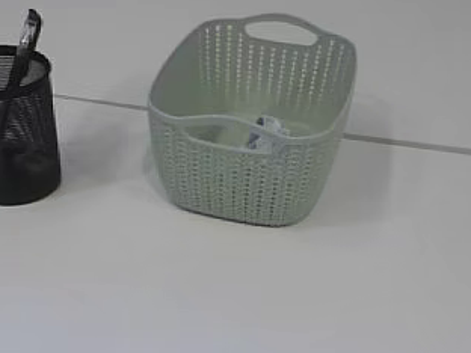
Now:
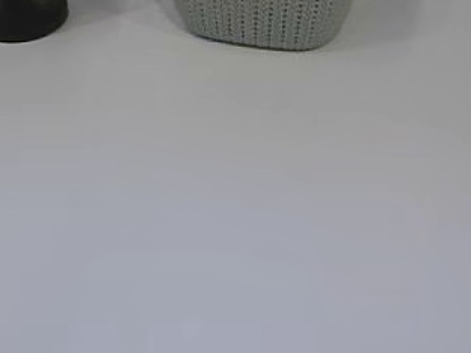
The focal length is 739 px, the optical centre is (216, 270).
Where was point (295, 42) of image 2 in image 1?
[269, 219]
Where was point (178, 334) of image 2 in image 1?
out of view
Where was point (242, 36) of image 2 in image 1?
[220, 211]
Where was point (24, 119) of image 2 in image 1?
[7, 280]
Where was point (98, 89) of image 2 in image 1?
[81, 254]
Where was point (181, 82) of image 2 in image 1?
[160, 250]
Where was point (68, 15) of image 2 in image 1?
[61, 183]
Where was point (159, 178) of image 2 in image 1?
[130, 344]
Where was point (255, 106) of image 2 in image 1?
[228, 277]
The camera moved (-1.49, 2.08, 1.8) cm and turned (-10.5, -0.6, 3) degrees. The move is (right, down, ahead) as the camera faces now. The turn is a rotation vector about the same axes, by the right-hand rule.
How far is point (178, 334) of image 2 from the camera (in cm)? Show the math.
Same point in image 1: out of view, so can't triangulate
Estimated depth: about 40.1 cm
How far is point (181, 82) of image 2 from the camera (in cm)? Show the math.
Same point in image 1: (160, 250)
Lens distortion: small
Without the rotation = (160, 250) rotated by (10.5, 0.6, -3) degrees = (162, 115)
Disparity in y = 115 - 82 = 33 px
Pixels from centre = 115 - 270 = -155 px
Depth = (focal length * move down - pixels from centre * move ahead) / disparity = (739 * 2.08 - (-155) * 1.8) / 33 = (1537.12 - (-279)) / 33 = 1816.12 / 33 = 55.0 cm
